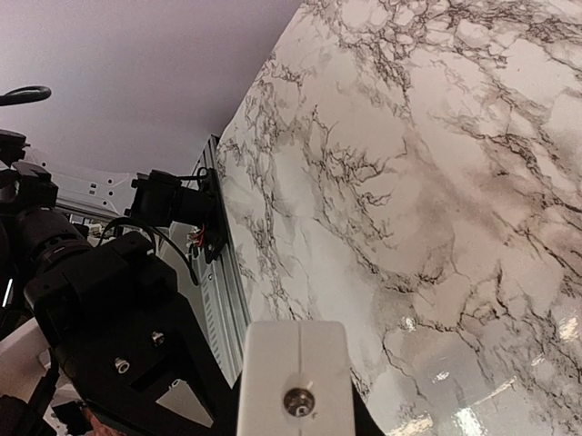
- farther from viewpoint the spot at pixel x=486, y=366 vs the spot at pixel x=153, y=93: the spot at pixel x=153, y=93
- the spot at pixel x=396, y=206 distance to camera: 22.8 centimetres
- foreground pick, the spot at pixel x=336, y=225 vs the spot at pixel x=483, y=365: the spot at pixel x=483, y=365
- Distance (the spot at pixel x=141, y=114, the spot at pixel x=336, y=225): 53.0 centimetres
